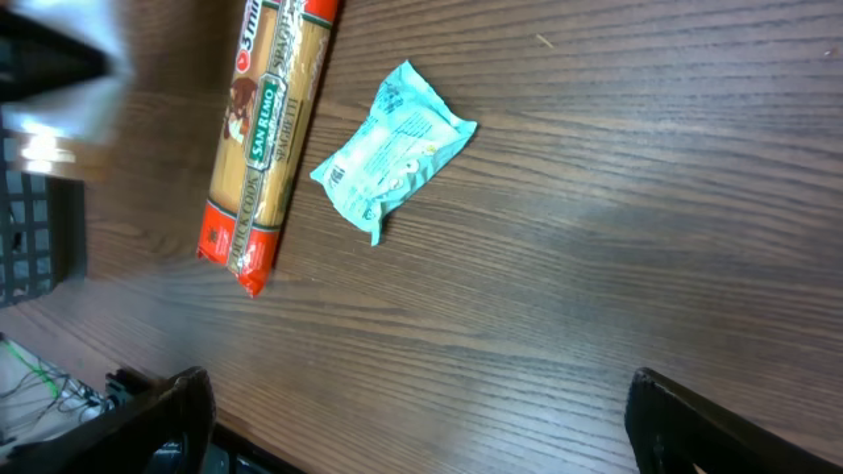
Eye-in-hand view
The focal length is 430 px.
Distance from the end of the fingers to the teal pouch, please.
9.2 inches
